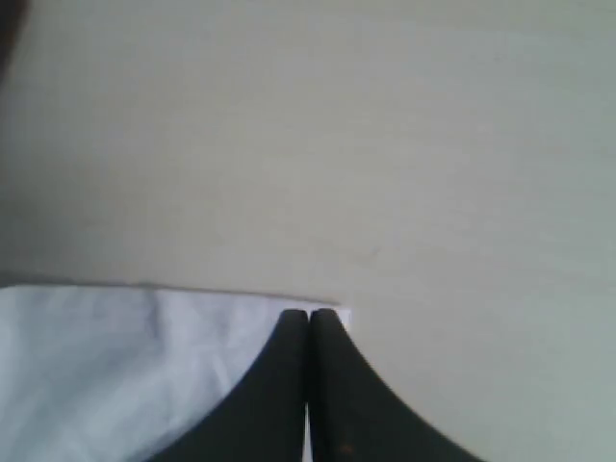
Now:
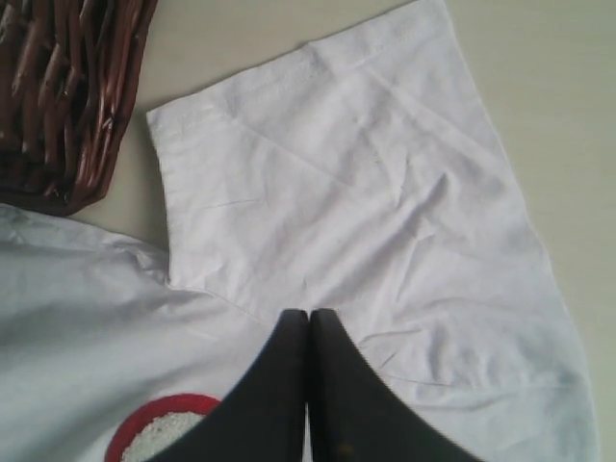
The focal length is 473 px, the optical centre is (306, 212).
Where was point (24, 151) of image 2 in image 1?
out of view
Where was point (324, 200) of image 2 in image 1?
hidden
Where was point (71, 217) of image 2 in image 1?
out of view
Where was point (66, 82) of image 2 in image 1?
out of view
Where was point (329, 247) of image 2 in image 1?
out of view
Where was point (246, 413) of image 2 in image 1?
on the gripper
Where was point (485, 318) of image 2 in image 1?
out of view
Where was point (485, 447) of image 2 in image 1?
out of view
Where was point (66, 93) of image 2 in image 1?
out of view
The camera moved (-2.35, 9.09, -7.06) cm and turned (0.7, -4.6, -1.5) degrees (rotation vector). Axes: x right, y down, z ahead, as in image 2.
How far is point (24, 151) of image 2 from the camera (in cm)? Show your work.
In image 1: out of view, so can't triangulate
Depth by eye: about 20.7 cm
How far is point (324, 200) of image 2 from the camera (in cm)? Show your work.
In image 1: hidden, so can't triangulate
Depth by eye: about 26.0 cm
